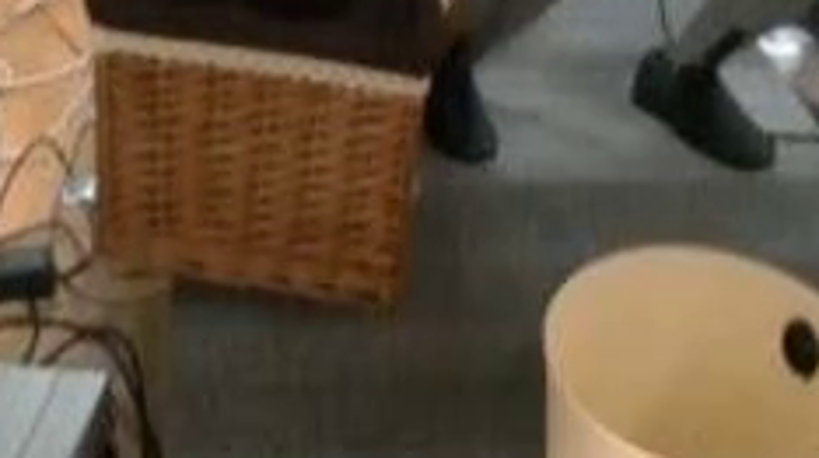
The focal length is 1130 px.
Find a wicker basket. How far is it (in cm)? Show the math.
Location: (257, 169)
Edges: (98, 150), (410, 191)
Span in the image = √((410 - 98)² + (191 - 150)²) = 315 px
True span ≈ 29.2 cm
Distance = focal length · true span / span in the image = 1130 · 29.2 / 315 = 104.7 cm
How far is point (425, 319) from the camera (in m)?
1.087
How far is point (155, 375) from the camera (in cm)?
121.7
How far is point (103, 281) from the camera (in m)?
1.349
